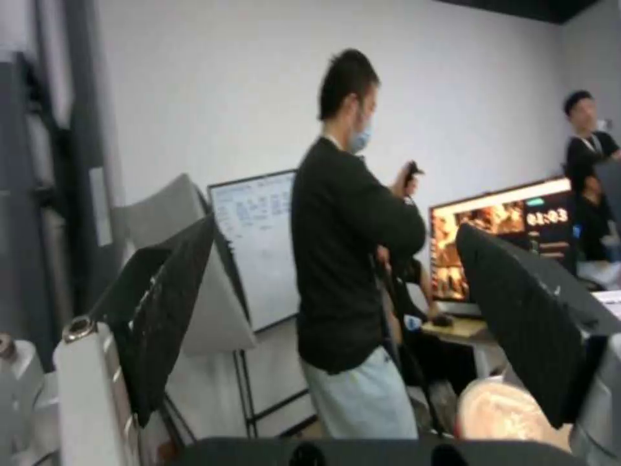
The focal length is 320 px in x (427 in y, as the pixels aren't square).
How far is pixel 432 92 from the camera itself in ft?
11.60

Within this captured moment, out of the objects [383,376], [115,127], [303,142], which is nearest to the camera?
[383,376]

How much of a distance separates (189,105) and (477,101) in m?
3.33

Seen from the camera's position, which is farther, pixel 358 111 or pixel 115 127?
pixel 115 127

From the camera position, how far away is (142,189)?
7.251 ft

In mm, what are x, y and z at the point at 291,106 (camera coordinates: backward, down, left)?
(-2755, -828, 153)

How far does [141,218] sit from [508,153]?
423.7 cm

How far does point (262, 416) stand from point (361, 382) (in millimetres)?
1601

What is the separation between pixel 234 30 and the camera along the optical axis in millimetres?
2591

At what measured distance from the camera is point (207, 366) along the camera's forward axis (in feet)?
8.22

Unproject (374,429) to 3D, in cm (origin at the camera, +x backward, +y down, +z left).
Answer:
(-99.6, 46.8, -20.9)

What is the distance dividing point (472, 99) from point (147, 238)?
3818 mm

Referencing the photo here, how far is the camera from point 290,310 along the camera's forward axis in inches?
98.08

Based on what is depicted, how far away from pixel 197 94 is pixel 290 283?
4.296 ft

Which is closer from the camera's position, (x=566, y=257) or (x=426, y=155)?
(x=566, y=257)

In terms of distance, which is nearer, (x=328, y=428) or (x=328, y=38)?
(x=328, y=428)

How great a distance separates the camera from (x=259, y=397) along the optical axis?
8.169 ft

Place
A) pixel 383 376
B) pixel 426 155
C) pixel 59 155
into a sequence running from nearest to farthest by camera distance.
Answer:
pixel 59 155 → pixel 383 376 → pixel 426 155

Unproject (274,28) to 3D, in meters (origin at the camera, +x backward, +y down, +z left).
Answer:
(-2.752, -1.338, 0.300)

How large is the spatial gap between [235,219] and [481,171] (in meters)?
3.03

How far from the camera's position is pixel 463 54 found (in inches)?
149.11

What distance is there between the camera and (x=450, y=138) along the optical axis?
141.97 inches

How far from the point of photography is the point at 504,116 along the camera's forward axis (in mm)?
3985
